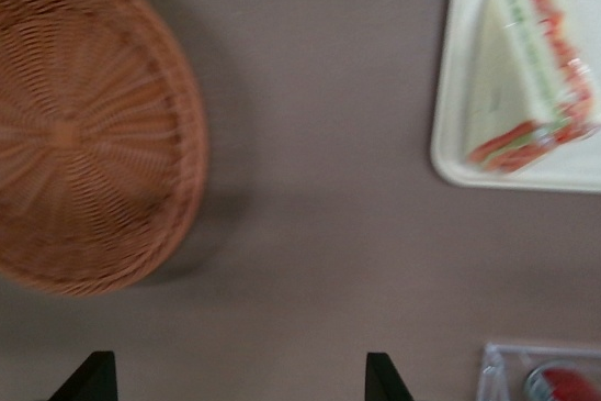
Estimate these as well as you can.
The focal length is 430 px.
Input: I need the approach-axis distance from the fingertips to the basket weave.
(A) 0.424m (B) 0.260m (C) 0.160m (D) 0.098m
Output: (B) 0.260m
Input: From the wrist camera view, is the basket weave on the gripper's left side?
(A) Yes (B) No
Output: (A) Yes
